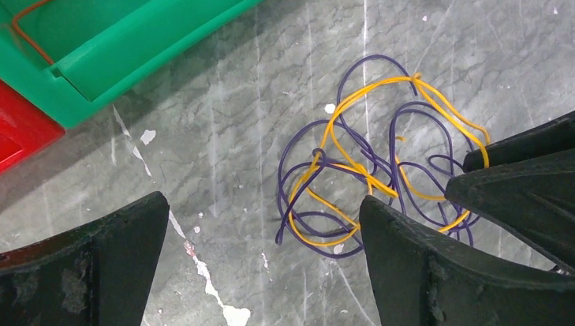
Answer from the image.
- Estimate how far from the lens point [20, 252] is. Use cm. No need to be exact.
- About 8 centimetres.
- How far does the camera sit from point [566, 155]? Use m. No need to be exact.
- 0.13 metres.
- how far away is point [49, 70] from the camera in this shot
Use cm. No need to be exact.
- 12 centimetres, roughly.
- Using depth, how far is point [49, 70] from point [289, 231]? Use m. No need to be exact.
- Best guess: 0.15 metres.
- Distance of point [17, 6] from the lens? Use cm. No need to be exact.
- 15 centimetres.
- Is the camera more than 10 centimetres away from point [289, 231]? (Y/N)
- Y
